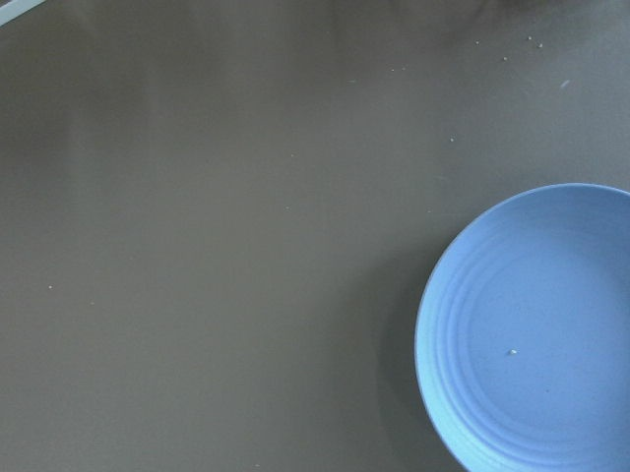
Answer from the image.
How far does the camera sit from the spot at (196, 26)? 355 mm
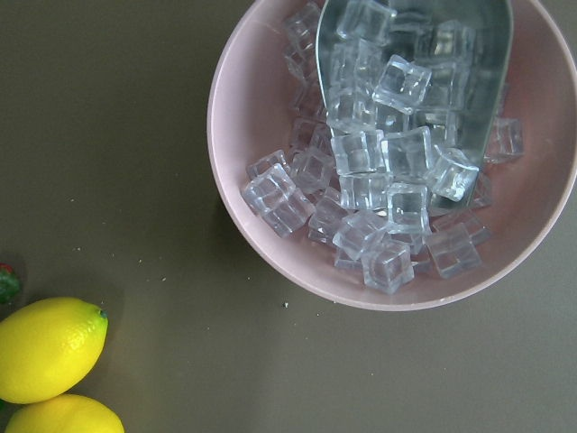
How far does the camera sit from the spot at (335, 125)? 236 mm
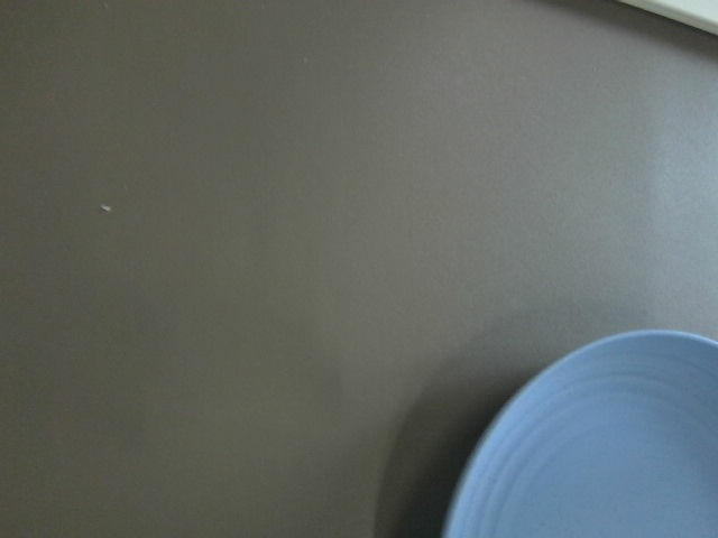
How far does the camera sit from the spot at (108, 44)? 211 mm
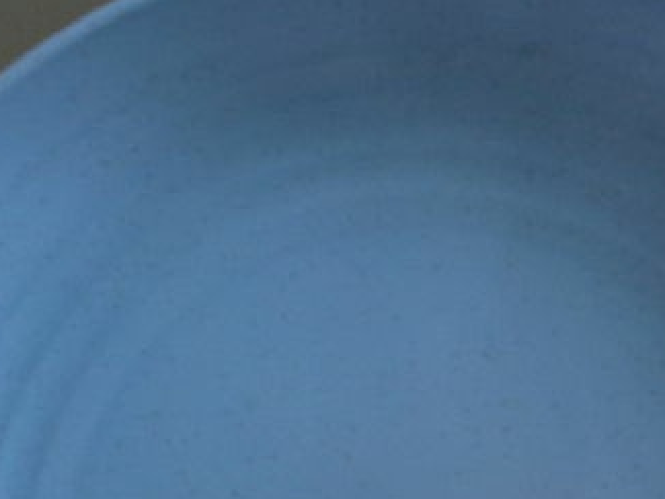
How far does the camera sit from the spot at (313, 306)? 173 mm
